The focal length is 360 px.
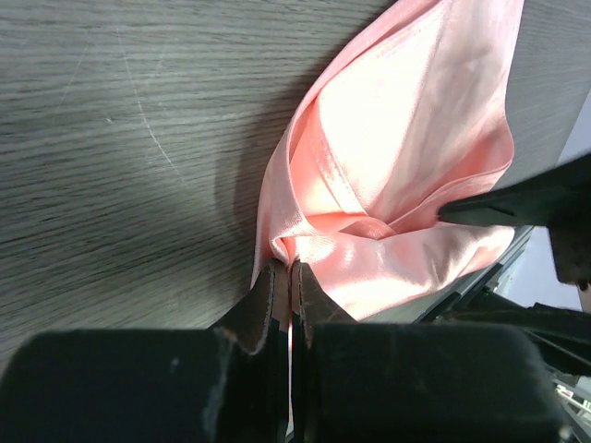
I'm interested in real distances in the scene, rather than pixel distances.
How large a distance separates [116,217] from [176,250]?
0.081ft

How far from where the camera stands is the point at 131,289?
4.51 inches

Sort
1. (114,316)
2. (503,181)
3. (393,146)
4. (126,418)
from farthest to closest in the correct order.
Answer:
1. (503,181)
2. (393,146)
3. (114,316)
4. (126,418)

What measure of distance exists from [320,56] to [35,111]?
94 mm

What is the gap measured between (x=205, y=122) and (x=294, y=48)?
4.1 cm

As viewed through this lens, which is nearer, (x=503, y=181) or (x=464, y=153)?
(x=464, y=153)

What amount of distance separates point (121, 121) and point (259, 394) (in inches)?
2.99

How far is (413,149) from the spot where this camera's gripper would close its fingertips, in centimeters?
11.1

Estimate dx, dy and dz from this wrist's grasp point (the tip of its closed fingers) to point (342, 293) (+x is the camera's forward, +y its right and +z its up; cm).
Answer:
(2.4, 2.5, -1.5)

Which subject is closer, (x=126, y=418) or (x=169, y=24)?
(x=126, y=418)

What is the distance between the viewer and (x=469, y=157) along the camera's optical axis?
25.5 cm

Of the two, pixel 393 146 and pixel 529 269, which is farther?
pixel 529 269

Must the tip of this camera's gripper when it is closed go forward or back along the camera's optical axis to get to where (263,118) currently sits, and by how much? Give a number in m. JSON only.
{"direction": "back", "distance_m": 0.024}

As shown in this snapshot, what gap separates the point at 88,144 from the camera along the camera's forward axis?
89 mm

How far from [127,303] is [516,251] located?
70.0 cm

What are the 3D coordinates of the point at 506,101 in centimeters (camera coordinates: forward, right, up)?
(30.0, 17.6, 10.2)

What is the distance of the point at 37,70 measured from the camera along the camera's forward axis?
0.251 ft

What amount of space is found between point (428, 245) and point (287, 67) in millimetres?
153

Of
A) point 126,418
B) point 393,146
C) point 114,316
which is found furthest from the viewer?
point 393,146

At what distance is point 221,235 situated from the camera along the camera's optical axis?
0.133 m

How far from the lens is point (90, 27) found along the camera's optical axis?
8.0cm

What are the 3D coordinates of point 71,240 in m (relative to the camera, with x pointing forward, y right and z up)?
(0.095, -0.060, -0.004)

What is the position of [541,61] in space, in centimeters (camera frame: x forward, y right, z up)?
(32.9, 22.5, 14.9)

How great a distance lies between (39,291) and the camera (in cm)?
9.4

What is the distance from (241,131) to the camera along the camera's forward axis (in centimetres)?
12.1

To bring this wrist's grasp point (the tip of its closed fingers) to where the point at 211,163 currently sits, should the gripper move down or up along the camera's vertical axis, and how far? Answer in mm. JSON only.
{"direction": "up", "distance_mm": 38}

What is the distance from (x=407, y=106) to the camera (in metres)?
0.186
